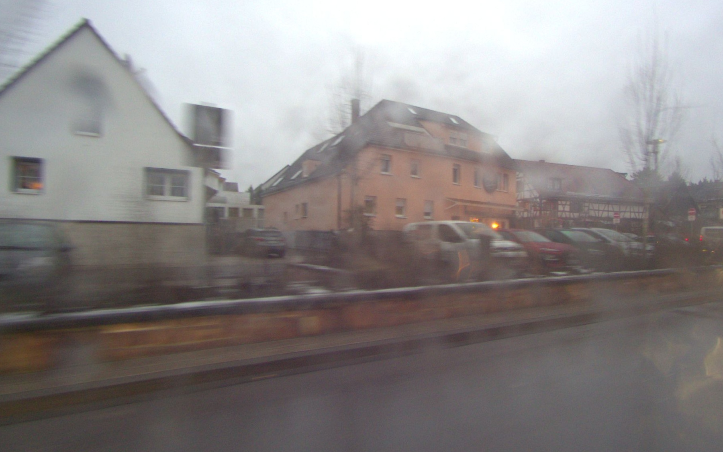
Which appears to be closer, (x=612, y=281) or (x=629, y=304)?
(x=629, y=304)

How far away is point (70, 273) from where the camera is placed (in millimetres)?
4547

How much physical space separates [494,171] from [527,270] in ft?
84.0

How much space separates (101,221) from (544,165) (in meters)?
49.7

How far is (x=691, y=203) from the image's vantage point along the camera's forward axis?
34.2m

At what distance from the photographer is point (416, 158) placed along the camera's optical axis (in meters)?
26.9

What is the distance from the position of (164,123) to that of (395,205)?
46.9 feet

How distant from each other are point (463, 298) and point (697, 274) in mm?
8602

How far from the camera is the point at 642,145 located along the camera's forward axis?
10.9m

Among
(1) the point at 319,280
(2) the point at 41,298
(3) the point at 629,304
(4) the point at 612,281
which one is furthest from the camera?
(4) the point at 612,281

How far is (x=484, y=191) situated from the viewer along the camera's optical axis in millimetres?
30411

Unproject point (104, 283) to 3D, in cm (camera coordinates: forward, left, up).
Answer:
(458, 293, -63)

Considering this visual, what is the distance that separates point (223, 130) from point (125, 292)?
301cm

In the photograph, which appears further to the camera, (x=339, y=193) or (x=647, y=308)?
(x=339, y=193)

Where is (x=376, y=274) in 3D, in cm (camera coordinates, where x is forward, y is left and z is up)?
(632, -25, -74)

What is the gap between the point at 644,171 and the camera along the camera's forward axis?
36.1 feet

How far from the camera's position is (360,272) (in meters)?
6.40

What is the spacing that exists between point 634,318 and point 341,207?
18003 mm

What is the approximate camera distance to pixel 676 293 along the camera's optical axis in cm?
870

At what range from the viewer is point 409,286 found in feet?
19.8

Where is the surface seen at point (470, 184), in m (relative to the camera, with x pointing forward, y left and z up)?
(29.44, -8.22, 3.00)

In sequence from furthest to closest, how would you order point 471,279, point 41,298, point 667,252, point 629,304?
point 667,252, point 629,304, point 471,279, point 41,298

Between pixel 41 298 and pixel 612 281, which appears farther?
pixel 612 281
